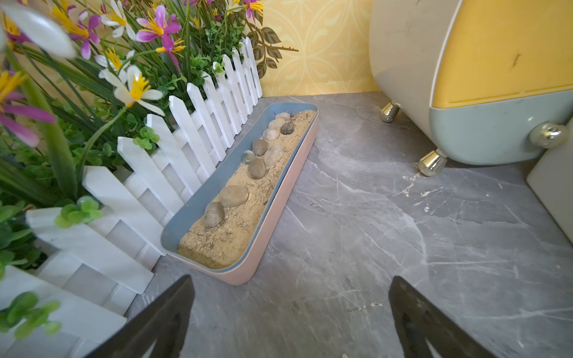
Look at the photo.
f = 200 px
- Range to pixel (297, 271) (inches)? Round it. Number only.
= 8
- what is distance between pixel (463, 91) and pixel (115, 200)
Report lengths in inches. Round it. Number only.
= 12
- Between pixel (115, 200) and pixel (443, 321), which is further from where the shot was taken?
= pixel (115, 200)
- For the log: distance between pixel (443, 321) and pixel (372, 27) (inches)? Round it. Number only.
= 13
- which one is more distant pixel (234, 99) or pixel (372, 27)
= pixel (234, 99)
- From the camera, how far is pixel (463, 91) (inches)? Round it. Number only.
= 6
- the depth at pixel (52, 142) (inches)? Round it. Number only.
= 4
